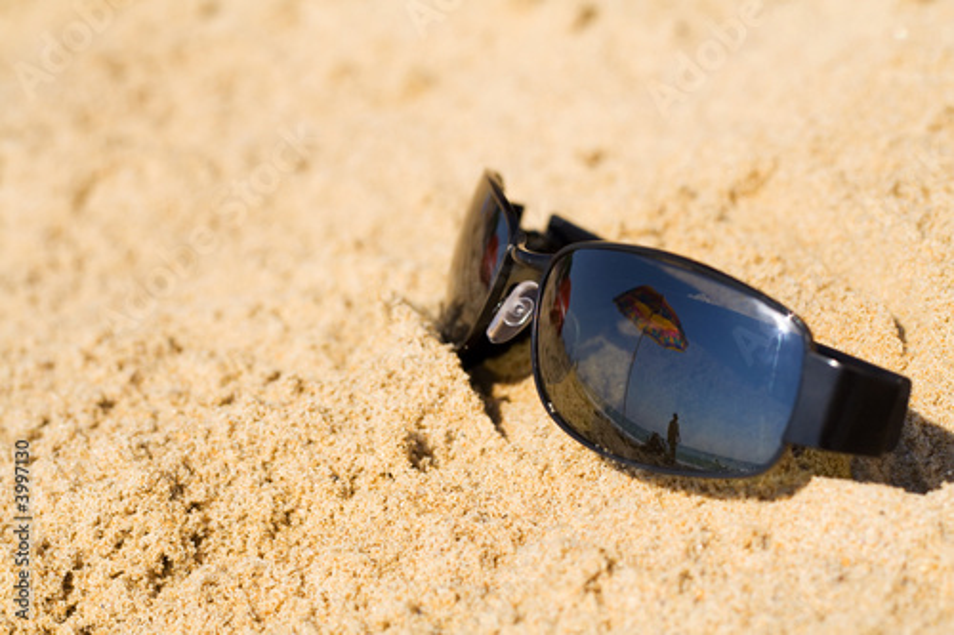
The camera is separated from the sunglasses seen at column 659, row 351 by 23.5 cm.
